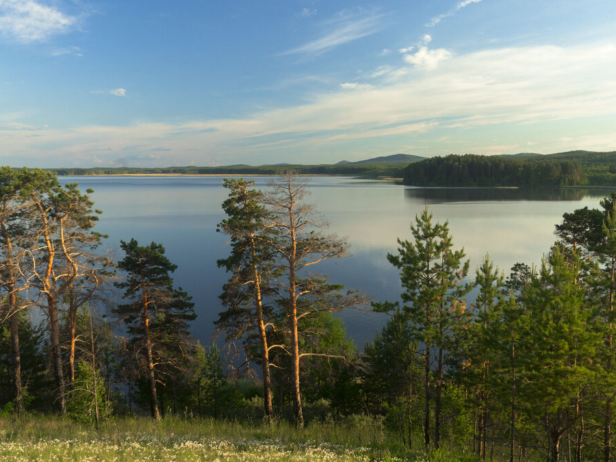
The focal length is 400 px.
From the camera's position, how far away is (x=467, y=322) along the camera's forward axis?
57.6 ft

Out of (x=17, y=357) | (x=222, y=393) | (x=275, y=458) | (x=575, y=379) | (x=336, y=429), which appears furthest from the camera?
(x=222, y=393)

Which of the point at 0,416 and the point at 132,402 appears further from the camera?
the point at 132,402

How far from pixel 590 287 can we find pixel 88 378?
23.3 metres

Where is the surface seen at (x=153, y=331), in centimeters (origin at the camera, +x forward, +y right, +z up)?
(2234, -815, -538)

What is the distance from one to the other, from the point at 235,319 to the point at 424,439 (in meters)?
11.4

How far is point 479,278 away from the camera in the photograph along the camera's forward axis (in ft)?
58.0

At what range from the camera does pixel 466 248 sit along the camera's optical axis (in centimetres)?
4828

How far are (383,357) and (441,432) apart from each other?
498cm

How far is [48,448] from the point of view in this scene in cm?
1030

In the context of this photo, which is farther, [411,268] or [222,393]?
[222,393]

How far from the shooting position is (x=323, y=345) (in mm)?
25346

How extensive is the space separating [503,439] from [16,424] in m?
23.9

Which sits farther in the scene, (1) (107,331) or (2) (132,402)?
(2) (132,402)

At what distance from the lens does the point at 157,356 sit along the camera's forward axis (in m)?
22.2

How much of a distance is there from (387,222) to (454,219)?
1340cm

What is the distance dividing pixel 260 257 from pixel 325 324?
10421 millimetres

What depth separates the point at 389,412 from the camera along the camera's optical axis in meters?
20.9

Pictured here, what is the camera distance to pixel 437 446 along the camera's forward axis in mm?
16262

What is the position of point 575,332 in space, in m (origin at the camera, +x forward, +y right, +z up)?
(13.10, 9.20, -3.49)

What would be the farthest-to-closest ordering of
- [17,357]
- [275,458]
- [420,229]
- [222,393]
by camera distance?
[222,393], [17,357], [420,229], [275,458]

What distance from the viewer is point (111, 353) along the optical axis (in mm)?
27277

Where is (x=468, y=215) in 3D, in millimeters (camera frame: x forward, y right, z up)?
(76482, 31492, 2904)
